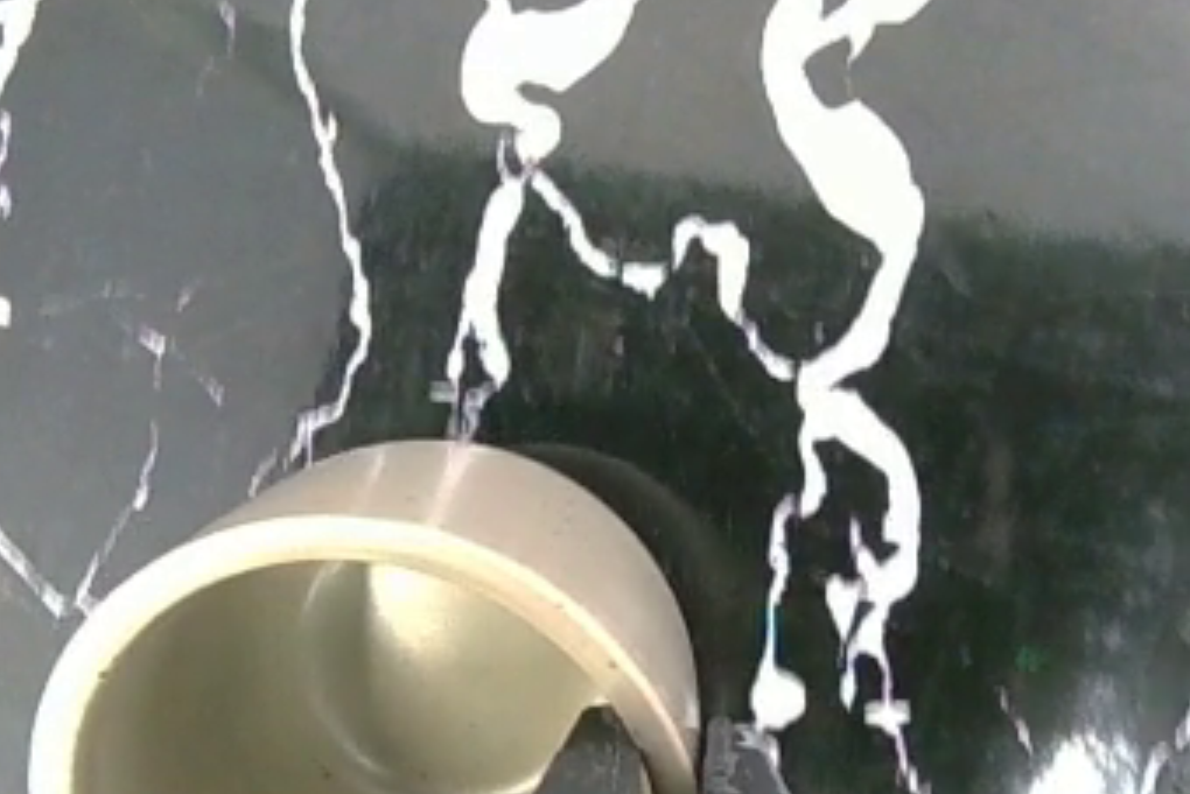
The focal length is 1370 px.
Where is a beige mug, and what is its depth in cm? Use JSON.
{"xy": [330, 694], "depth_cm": 18.1}
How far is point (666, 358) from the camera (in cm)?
18.2
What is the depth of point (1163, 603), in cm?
17.6
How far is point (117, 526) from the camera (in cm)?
19.4
